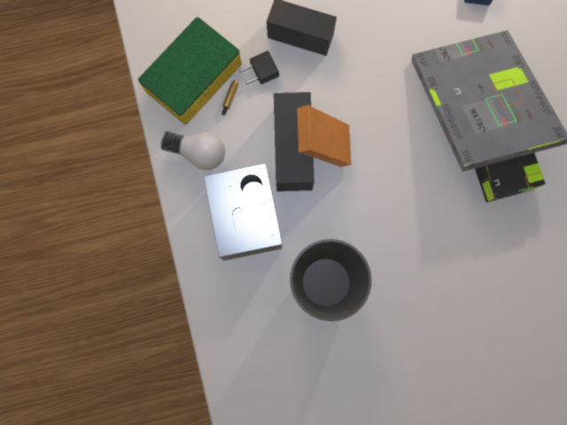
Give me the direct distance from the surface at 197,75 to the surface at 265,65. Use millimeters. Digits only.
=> 92
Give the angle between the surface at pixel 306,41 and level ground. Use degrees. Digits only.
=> 90
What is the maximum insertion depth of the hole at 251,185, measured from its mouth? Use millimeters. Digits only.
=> 45
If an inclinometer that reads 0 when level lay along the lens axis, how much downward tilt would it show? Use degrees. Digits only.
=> 80
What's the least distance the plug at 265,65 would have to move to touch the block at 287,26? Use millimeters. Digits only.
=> 23
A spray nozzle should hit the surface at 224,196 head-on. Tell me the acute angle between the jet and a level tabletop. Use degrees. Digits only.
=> 90
